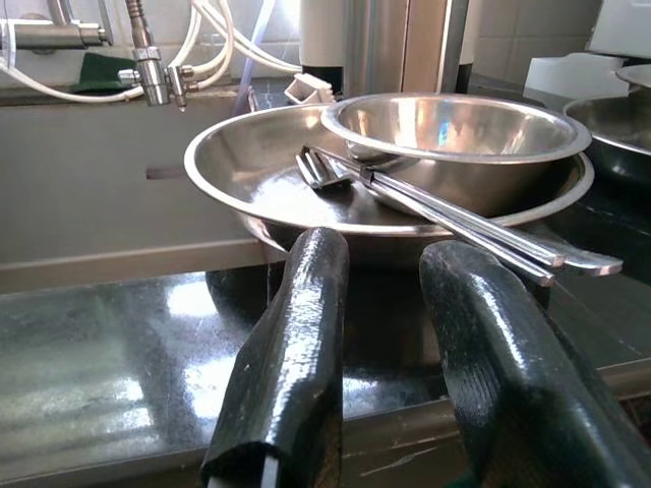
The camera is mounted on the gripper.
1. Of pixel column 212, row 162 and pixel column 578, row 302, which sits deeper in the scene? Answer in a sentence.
It would be pixel column 212, row 162.
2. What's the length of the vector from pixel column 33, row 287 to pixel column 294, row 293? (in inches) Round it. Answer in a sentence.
My estimate is 24 inches.
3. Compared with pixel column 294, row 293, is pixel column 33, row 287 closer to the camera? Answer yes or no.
No.
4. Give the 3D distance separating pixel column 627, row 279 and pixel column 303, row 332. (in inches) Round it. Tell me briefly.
Roughly 7 inches.
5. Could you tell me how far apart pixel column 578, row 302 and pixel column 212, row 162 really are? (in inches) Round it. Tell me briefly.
Roughly 7 inches.
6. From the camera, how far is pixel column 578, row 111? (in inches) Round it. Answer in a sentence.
It's about 11 inches away.
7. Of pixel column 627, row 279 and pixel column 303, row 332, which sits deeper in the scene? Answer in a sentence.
Pixel column 627, row 279 is further away.
